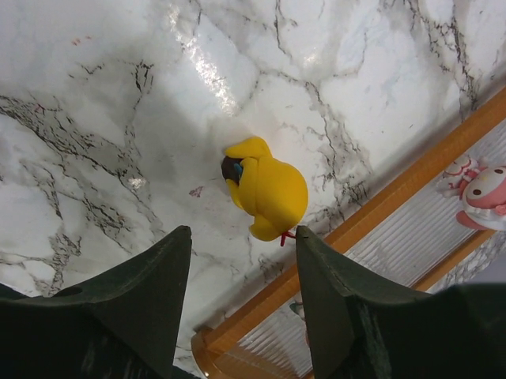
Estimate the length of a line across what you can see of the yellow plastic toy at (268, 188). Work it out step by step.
Real size ≈ 3.4 cm
Endpoints: (237, 206), (299, 172)
Size in pixels = sqrt((299 - 237)^2 + (206 - 172)^2) = 71 px
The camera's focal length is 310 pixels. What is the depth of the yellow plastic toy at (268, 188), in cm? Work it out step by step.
Distance from the camera = focal length * real size / size in pixels = 310 * 3.4 / 71 = 14.8 cm
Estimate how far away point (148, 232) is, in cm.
18.1
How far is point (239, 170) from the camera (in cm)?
15.7
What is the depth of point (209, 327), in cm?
25.0
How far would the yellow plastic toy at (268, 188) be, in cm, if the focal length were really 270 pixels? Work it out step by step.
Distance from the camera = focal length * real size / size in pixels = 270 * 3.4 / 71 = 12.9 cm
